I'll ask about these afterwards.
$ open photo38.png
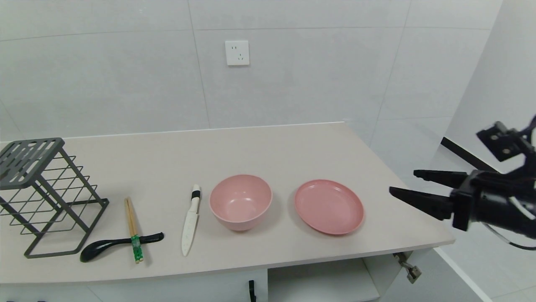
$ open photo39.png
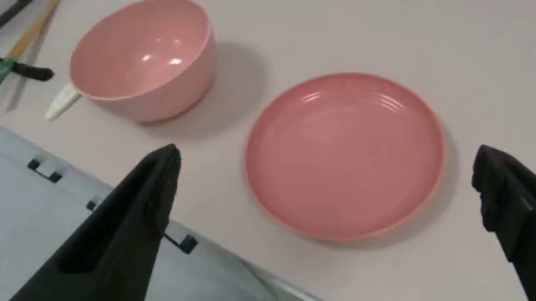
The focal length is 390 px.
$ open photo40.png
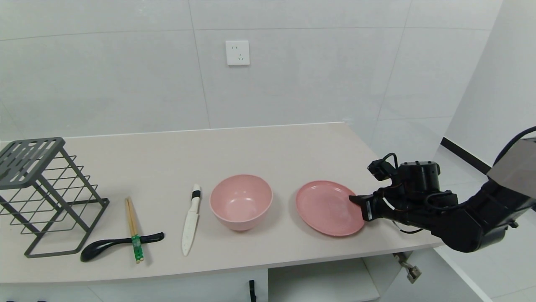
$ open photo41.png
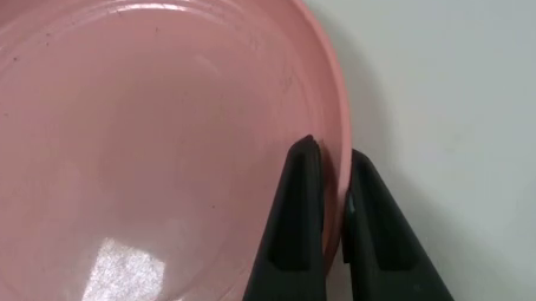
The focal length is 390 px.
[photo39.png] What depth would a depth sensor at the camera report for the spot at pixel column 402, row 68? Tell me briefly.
Maybe 37.1 centimetres.
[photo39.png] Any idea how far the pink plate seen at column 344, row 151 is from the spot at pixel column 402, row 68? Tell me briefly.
Just about 10.8 centimetres.
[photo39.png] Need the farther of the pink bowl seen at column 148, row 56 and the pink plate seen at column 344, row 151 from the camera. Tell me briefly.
The pink bowl sits farther back.
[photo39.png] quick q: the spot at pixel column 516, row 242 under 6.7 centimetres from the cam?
Nope.
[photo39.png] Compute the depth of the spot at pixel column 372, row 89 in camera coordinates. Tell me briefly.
Around 34.9 centimetres.
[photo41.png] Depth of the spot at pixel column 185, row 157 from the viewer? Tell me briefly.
About 14.8 centimetres from the camera.
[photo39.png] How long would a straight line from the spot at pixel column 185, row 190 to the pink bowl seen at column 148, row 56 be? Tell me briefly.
Approximately 17.1 centimetres.
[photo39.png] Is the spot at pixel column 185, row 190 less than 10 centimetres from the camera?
Nope.
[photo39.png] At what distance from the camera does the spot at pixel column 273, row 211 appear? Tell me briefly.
Approximately 31.8 centimetres.
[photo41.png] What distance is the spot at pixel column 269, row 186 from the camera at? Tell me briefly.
Close to 13.6 centimetres.
